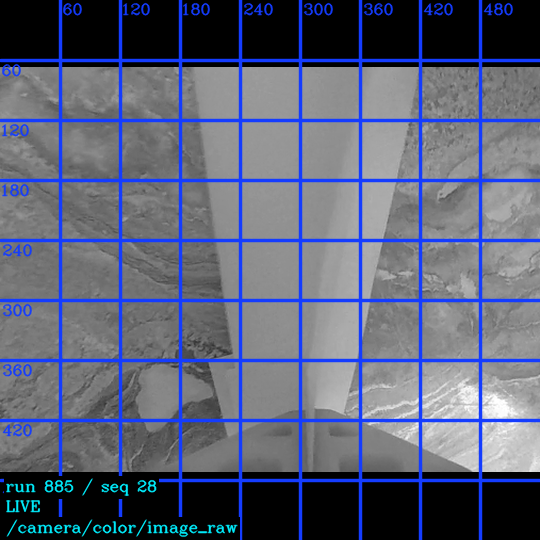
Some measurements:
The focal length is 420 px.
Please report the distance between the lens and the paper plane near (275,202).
136mm
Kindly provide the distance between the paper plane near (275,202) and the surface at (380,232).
36mm
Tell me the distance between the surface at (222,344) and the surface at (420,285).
68mm
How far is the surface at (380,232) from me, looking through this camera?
139mm
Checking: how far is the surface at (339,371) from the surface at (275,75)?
99mm
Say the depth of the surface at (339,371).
134mm
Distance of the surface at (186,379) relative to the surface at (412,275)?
80mm
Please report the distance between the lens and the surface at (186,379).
127mm
